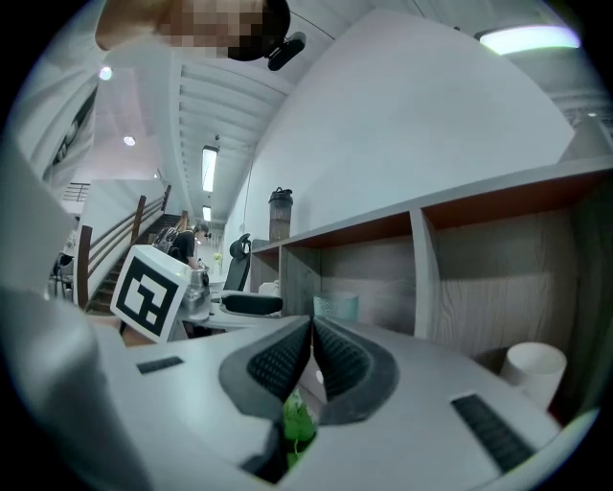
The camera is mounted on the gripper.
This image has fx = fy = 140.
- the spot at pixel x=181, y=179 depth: 2.03 m.
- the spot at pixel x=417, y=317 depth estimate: 0.11 m.
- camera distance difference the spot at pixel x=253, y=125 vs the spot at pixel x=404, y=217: 1.26 m.
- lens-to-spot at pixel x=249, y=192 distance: 1.48 m.
